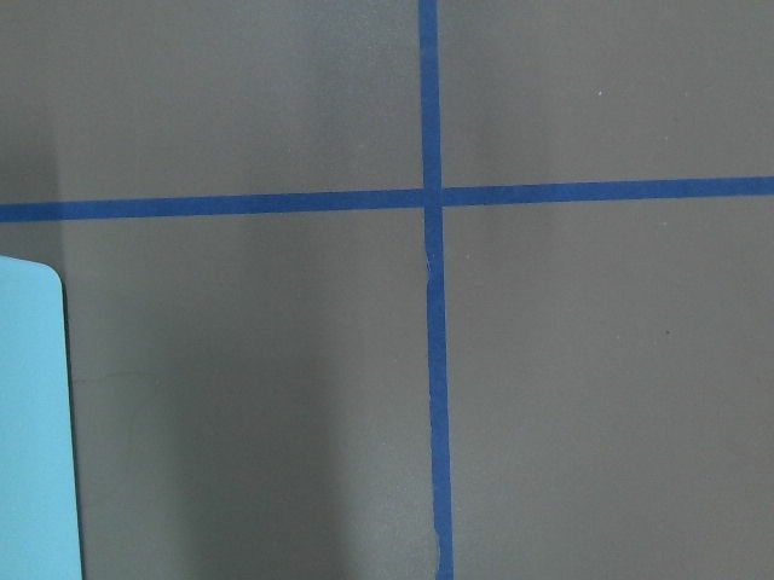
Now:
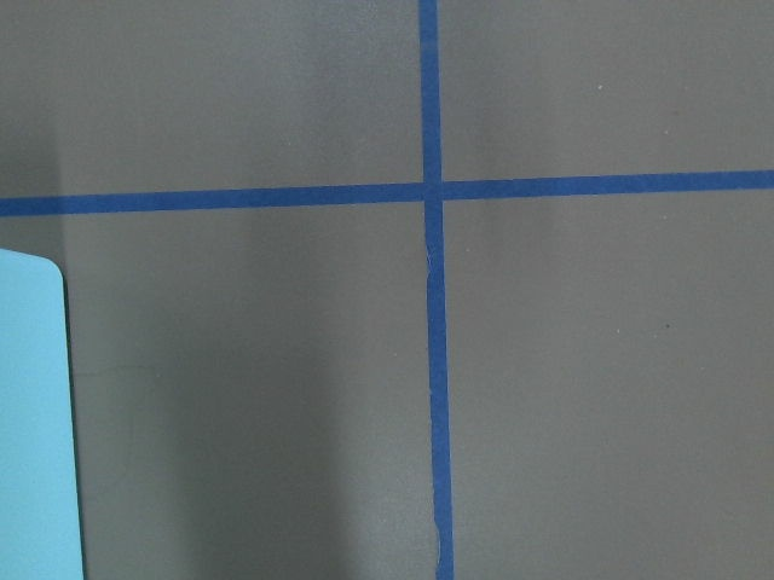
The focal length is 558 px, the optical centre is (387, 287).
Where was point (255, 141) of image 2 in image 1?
[255, 148]
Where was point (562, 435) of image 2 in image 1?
[562, 442]
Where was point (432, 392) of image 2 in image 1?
[432, 398]
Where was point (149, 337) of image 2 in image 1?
[148, 344]
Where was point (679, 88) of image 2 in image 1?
[679, 95]
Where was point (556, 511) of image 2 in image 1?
[556, 518]
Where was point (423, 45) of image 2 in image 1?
[423, 51]
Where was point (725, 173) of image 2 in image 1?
[725, 179]
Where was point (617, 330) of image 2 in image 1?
[617, 336]
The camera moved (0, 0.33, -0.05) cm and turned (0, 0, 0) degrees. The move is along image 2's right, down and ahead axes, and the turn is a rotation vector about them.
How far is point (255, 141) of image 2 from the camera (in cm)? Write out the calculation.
In image 1: (255, 148)
Lens distortion: small
Without the rotation = (255, 148) rotated by (0, 0, 0) degrees = (255, 148)
Disparity in y = 148 - 141 = 7 px, too small to triangulate
Depth by eye: about 30.4 cm
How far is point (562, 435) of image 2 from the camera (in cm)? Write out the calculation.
In image 1: (562, 442)
Lens distortion: small
Without the rotation = (562, 442) rotated by (0, 0, 0) degrees = (562, 442)
Disparity in y = 442 - 435 = 7 px, too small to triangulate
Depth by eye: about 30.9 cm
